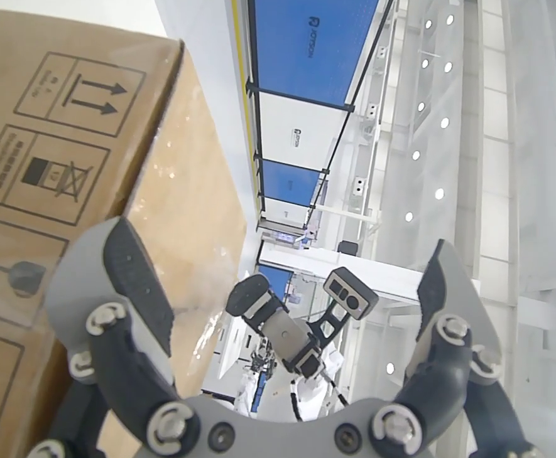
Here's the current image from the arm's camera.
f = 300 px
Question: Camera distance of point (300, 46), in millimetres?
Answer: around 2498mm

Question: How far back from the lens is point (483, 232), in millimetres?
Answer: around 4454mm

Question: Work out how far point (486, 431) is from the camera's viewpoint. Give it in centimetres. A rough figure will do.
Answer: around 7cm

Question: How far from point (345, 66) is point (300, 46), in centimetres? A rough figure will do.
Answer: around 43cm

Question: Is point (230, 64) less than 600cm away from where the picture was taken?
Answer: yes

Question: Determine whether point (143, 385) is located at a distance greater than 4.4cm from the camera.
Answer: yes

